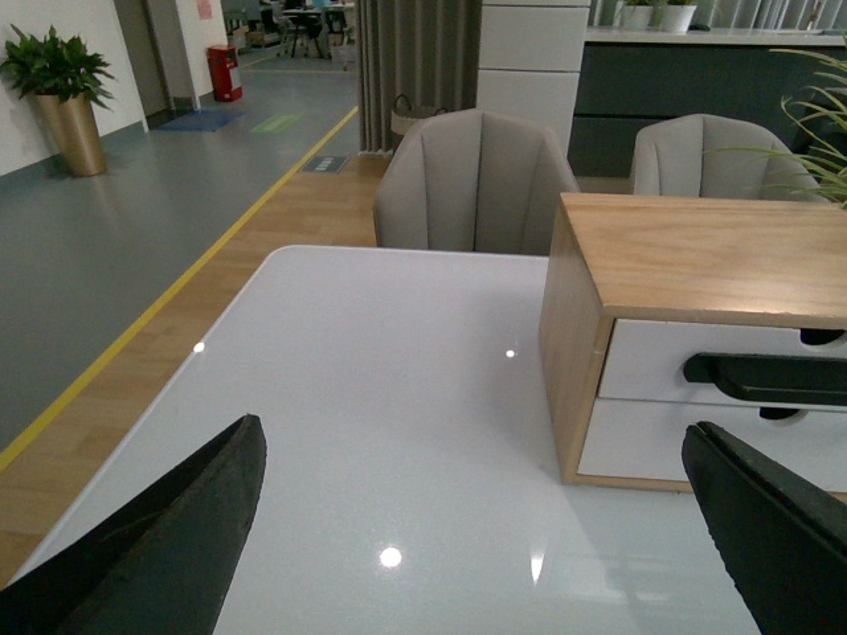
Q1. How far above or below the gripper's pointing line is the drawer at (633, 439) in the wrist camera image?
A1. Around 25.5 centimetres down, I think.

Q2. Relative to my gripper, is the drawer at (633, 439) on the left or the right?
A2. The answer is right.

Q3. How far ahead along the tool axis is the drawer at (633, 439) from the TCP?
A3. 27.9 centimetres.

